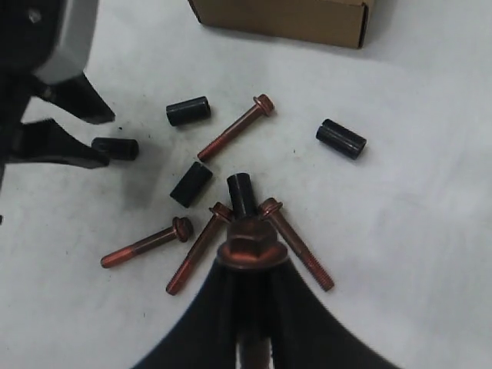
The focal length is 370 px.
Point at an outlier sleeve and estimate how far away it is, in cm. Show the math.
Pixel: (340, 138)
Edge pixels: (319, 127), (361, 151)
Size in the image = √((361 − 319)² + (151 − 127)²) = 48 px
Actual size ≈ 3.6 cm
Depth = focal length × actual size ÷ size in the image = 370 × 3.6 ÷ 48 = 27.8 cm
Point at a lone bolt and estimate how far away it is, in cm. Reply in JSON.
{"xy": [232, 127], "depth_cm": 30.5}
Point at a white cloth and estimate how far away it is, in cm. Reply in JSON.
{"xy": [415, 231], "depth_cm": 25.7}
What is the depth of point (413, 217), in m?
0.260
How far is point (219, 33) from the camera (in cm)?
34.4
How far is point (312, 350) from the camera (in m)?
0.070
